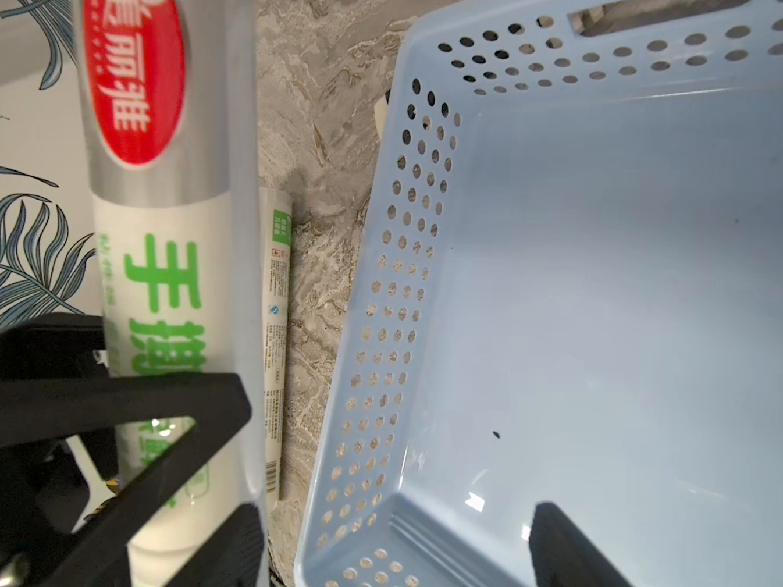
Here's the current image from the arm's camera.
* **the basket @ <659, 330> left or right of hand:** right
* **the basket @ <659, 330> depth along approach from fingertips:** 0.12 metres
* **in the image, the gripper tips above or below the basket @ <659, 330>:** below
